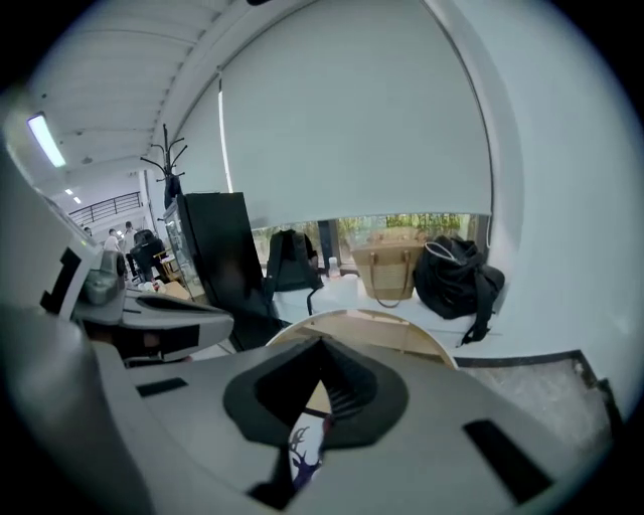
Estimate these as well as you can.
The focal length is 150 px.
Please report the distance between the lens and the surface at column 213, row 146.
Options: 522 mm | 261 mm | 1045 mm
1045 mm
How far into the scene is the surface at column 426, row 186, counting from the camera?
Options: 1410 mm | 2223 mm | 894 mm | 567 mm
567 mm
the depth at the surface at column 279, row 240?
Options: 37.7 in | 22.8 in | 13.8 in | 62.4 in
37.7 in
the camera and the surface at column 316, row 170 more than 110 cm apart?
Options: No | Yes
No
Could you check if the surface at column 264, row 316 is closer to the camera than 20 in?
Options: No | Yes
No
